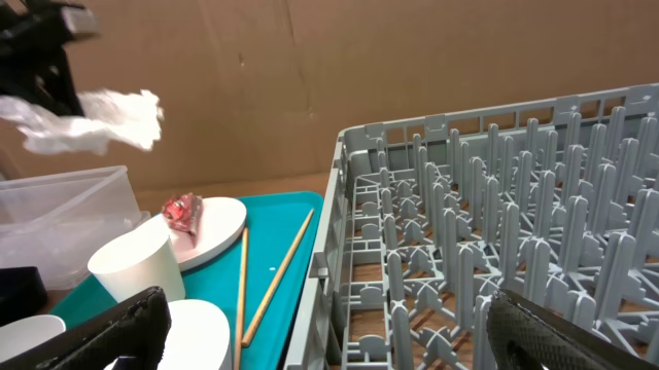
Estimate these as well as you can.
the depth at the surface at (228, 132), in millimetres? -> I'd say 644mm.
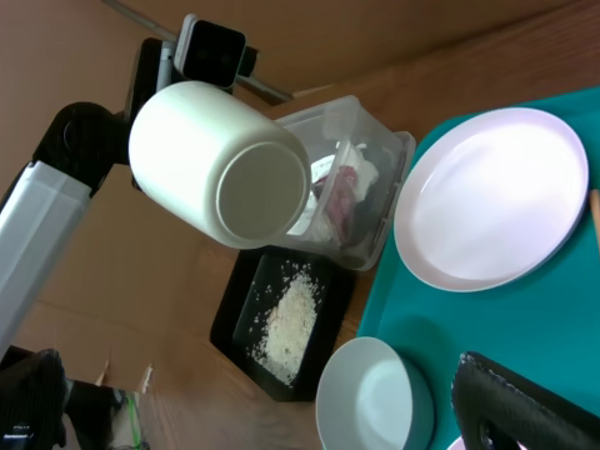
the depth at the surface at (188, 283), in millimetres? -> I'd say 978mm.
